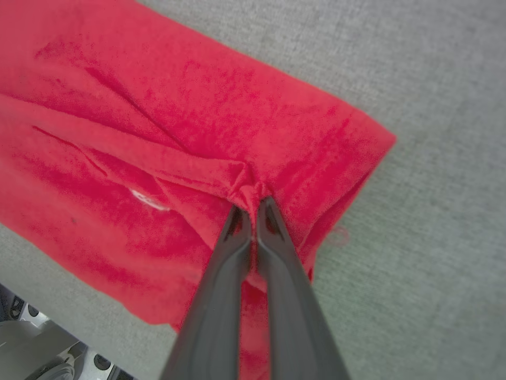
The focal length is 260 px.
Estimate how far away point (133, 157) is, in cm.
11.5
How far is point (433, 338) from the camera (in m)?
0.10
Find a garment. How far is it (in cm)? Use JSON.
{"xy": [107, 127], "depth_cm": 12.1}
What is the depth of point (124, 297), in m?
0.13
